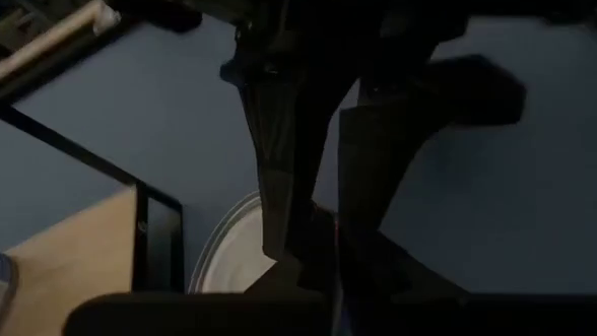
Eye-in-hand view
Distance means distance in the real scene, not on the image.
### How far is the point at (10, 93) away from the point at (80, 199)?
It comes to 34 centimeters.

### How much distance separates the camera from the point at (10, 93)?
I'd say 53 centimeters.

### Distance, the point at (262, 112) to the point at (206, 164)?
The distance is about 18 centimeters.

### How far off is the point at (262, 112) from whoever took this picture?
About 12 centimeters.

### Estimate the camera's range to the point at (187, 220).
It's 27 centimeters away.

